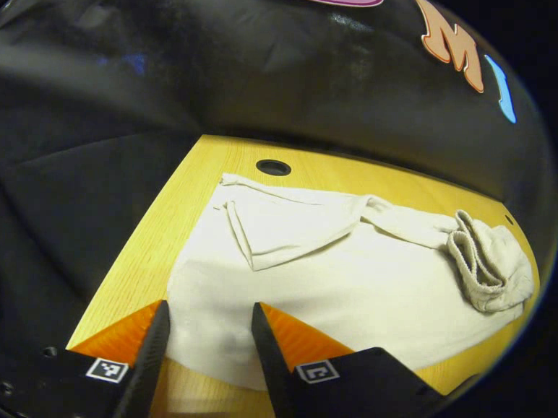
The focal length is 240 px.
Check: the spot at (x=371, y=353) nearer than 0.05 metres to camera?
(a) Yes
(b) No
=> (b)
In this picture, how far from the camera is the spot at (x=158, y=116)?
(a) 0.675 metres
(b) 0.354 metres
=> (b)
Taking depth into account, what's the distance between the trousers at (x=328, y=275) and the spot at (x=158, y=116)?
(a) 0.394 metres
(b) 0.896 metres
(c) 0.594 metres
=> (a)
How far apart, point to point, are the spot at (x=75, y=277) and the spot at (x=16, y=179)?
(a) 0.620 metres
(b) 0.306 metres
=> (b)
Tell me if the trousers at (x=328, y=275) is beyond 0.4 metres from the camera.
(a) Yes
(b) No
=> (b)
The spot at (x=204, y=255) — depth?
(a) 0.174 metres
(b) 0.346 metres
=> (a)
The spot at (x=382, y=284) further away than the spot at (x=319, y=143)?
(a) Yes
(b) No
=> (b)
